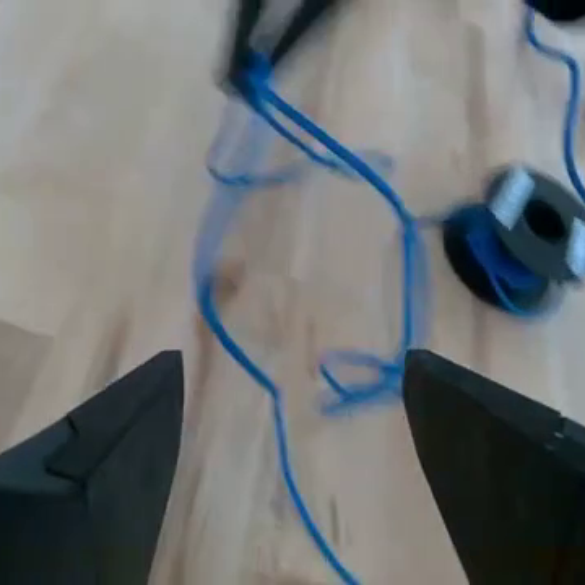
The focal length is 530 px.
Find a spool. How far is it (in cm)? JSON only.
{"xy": [520, 238], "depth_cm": 23.9}
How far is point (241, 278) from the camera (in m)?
0.223
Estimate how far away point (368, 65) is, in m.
0.319
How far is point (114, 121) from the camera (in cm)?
23.9
